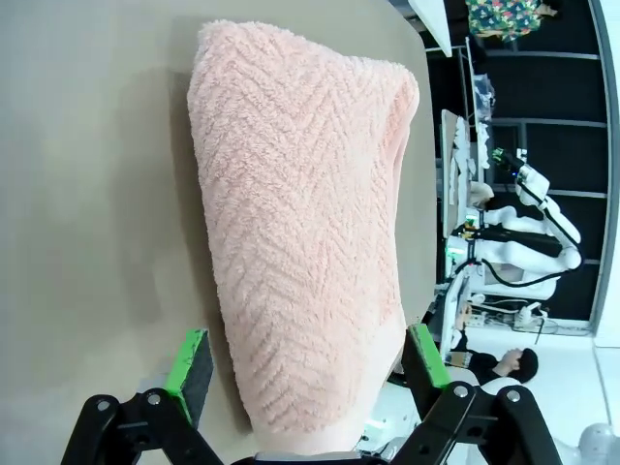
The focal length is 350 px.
closer to viewer pixel column 148, row 335 vs pixel column 222, row 447	pixel column 148, row 335
the towel at column 300, row 223 z-depth	165 mm
pixel column 525, row 40 depth (from camera)	2919 mm
pixel column 367, row 315 or pixel column 259, row 39 farther away	pixel column 367, row 315
pixel column 441, row 64 depth	3201 mm
depth of pixel column 58, row 381	115 mm
